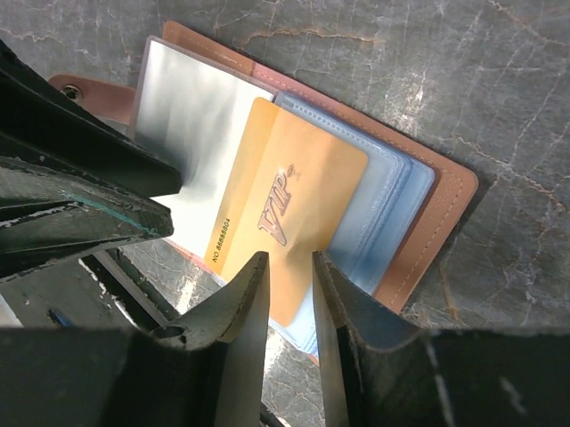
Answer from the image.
### what's the forward distance to the orange-yellow card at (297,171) from the fingertips along the gripper's pointing direction
Answer in a sentence.
The along-axis distance from the fingertips to the orange-yellow card works out to 27 mm.

